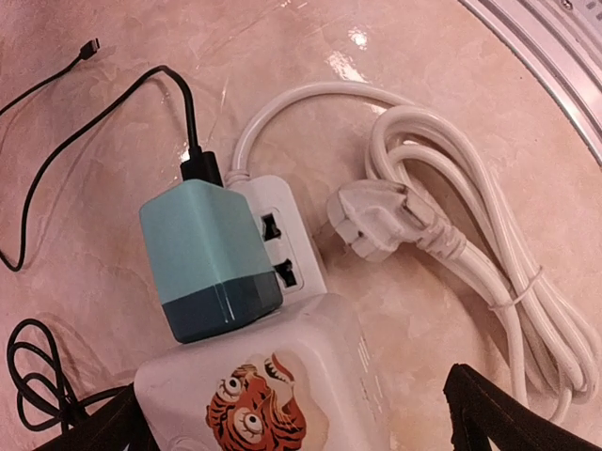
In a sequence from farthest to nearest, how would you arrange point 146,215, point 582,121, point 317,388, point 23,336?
point 23,336
point 582,121
point 146,215
point 317,388

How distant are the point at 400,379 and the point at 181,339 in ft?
0.36

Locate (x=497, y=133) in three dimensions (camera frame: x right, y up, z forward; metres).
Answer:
(0.102, 0.049, 0.150)

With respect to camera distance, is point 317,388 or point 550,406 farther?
point 550,406

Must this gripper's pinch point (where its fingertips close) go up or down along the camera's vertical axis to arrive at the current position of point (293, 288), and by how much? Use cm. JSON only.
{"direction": "up", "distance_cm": 2.7}

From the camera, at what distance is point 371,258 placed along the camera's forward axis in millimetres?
129

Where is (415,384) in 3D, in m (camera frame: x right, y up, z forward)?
(0.056, -0.078, 0.145)

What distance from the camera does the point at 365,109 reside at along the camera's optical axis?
0.16 meters

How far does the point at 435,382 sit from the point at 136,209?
184 mm

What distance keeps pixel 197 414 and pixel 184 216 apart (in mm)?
55

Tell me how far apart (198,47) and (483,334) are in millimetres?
227

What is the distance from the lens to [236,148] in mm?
164

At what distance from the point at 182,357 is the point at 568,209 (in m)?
0.19

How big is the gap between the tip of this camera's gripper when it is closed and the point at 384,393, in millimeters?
73

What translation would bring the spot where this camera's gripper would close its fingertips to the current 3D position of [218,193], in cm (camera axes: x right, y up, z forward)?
(-2.8, 6.1, 1.0)

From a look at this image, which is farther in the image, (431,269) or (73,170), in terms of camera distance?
(73,170)

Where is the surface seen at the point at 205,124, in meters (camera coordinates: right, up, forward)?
(-0.053, 0.056, 0.171)

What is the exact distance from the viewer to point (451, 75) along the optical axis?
0.16 metres

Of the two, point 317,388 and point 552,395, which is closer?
point 317,388

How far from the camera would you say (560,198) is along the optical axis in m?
0.14

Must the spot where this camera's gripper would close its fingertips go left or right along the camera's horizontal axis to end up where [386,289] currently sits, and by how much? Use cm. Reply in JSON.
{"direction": "right", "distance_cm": 3.8}

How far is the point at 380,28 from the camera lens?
16.3 centimetres

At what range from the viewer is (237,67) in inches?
6.77

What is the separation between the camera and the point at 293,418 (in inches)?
2.43

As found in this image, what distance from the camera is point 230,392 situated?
6.5 cm

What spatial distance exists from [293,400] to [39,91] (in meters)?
0.29

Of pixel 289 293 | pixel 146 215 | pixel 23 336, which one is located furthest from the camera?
pixel 23 336
